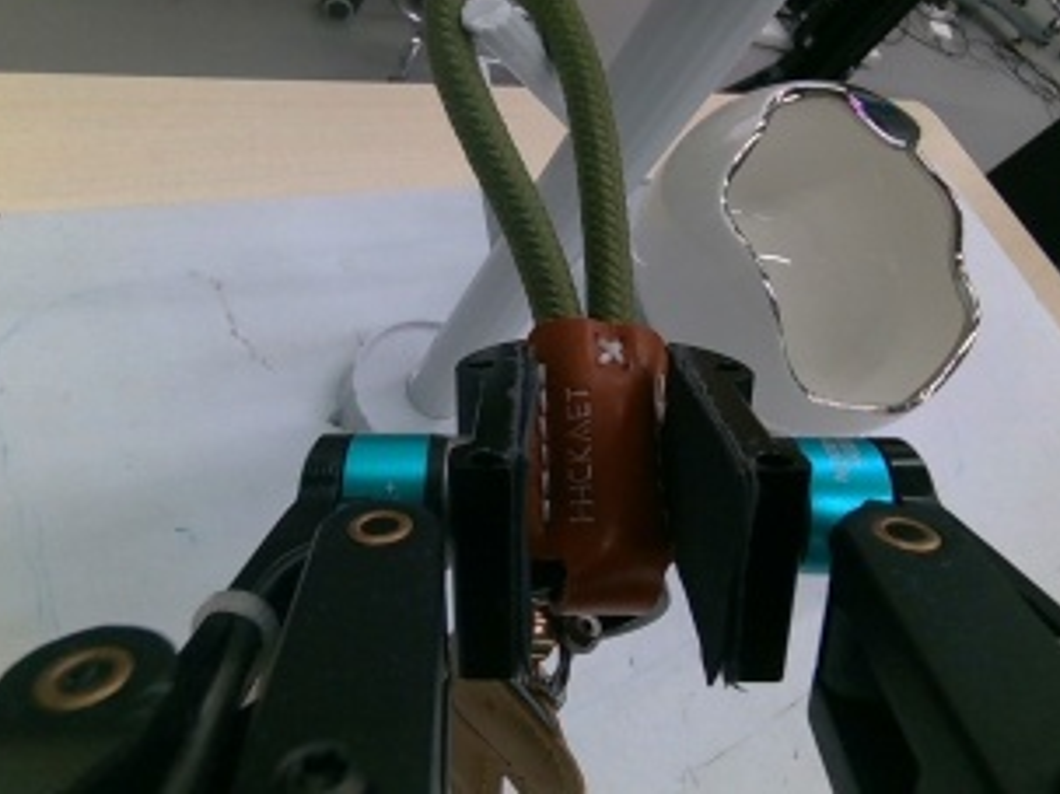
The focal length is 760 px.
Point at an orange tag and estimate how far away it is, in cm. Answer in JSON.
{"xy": [599, 529], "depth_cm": 9.2}
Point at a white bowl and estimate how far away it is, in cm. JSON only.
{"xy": [799, 222], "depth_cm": 34.0}
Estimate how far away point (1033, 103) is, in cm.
278.1
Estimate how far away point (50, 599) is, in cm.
19.4
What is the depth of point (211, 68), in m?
1.18
